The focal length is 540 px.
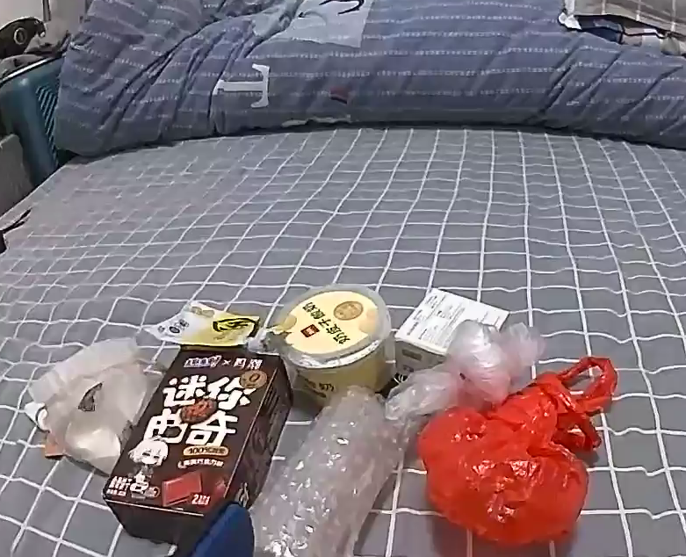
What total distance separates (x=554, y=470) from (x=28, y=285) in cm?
72.0

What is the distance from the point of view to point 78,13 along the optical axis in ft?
3.984

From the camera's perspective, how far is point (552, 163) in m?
0.815

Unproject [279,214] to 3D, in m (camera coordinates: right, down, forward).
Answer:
(-0.088, -0.088, 0.741)

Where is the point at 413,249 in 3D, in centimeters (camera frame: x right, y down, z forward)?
(7.9, -3.4, 61.5)

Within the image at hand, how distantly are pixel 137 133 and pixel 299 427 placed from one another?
3.030ft

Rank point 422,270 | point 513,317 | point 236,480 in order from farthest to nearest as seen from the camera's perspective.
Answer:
point 422,270 → point 513,317 → point 236,480

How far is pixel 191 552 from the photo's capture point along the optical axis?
0.289 ft

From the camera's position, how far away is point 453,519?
0.830ft

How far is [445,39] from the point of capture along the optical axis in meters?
0.907

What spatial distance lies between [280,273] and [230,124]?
615mm

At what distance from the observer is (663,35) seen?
849mm

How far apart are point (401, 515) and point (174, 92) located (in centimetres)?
100.8

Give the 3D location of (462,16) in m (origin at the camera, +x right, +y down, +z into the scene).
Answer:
(0.192, -0.493, 0.909)

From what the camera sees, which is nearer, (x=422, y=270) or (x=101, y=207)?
(x=422, y=270)

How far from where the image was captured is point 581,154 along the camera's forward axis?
0.849m

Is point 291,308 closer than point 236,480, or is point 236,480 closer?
point 236,480

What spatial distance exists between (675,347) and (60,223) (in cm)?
93.2

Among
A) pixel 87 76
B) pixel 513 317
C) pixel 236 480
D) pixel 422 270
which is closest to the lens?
pixel 236 480

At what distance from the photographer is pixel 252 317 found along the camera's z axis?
511 millimetres

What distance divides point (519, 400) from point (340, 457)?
118mm

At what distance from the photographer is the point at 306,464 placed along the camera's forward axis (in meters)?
0.314

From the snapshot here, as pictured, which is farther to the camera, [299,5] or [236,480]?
[299,5]
